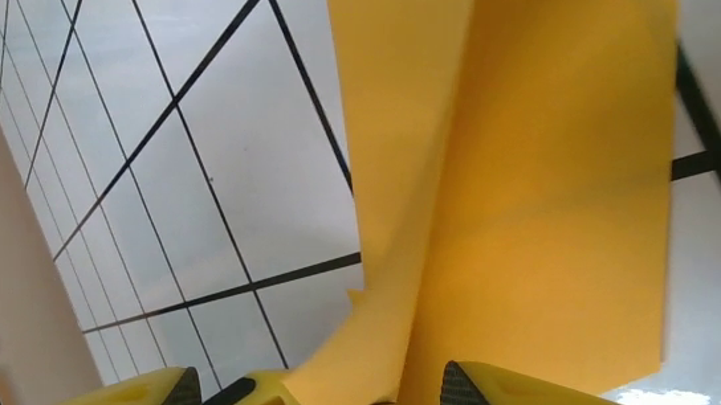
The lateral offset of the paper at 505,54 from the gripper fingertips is 4.3 centimeters to the right.
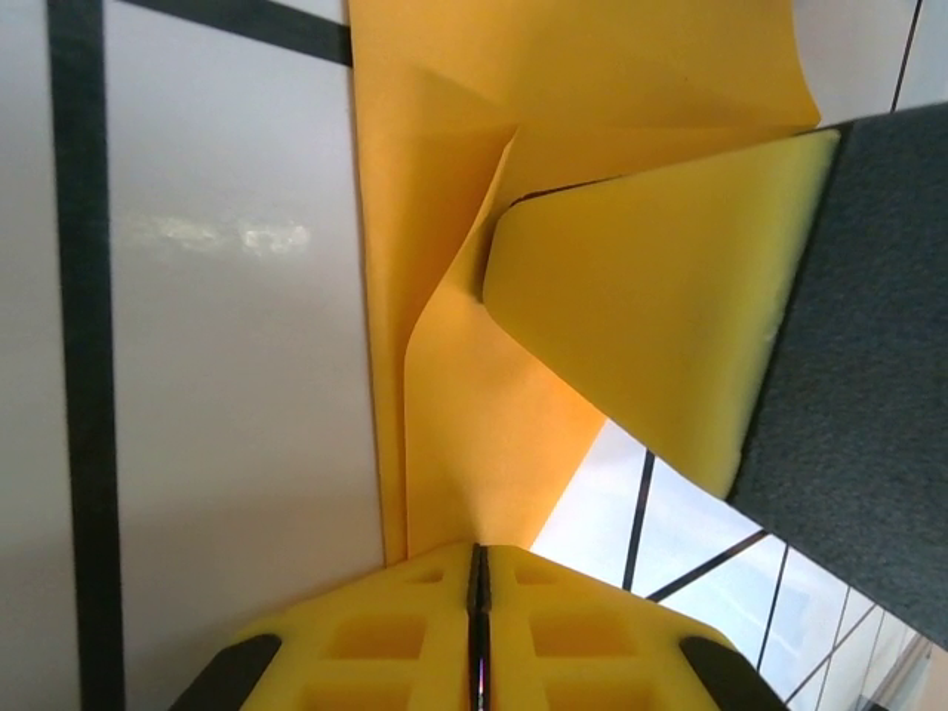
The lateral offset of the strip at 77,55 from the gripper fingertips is 3.4 centimeters to the left.
